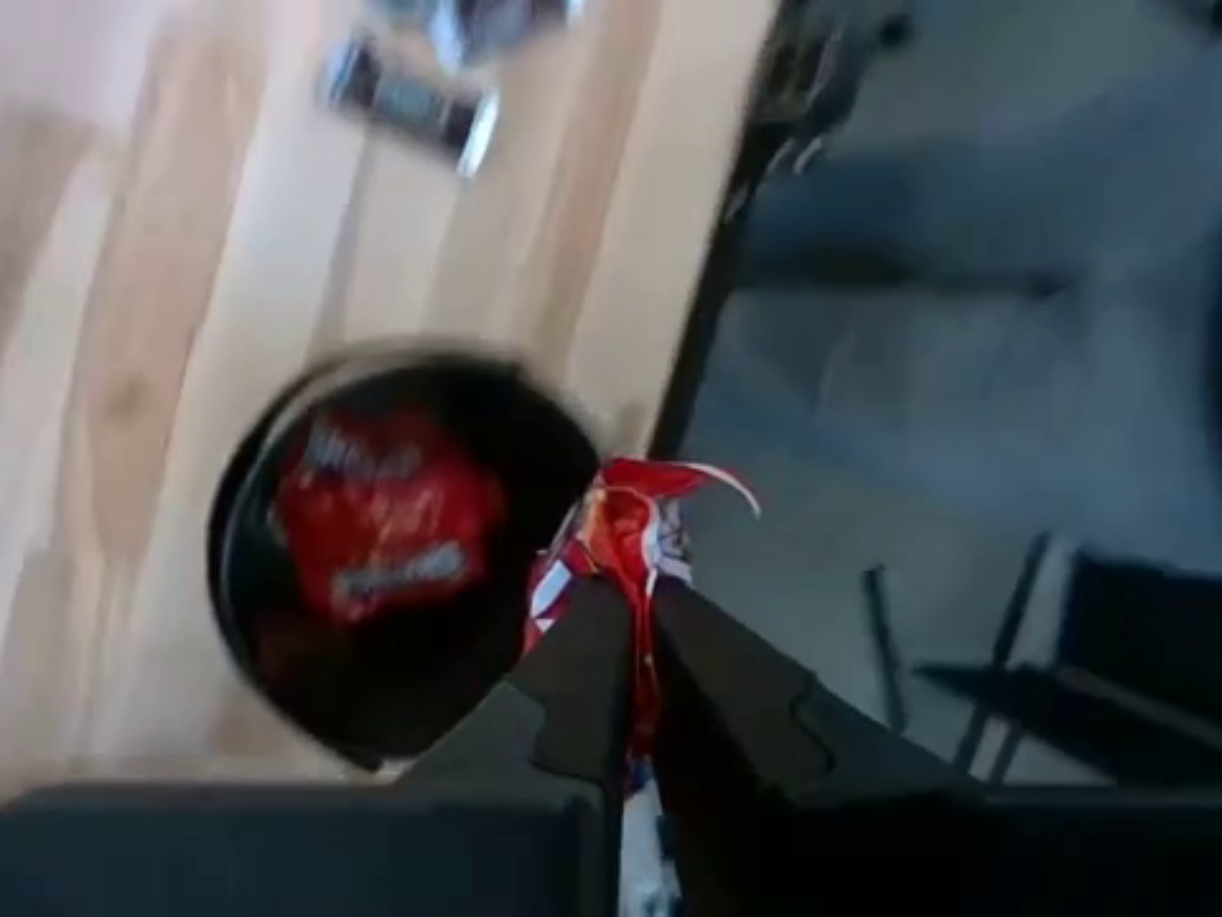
Q: How wide is the red candy packet at (x=385, y=497) from the gripper's point of view, in cm? Tell me briefly.
A: Around 9.3 centimetres across.
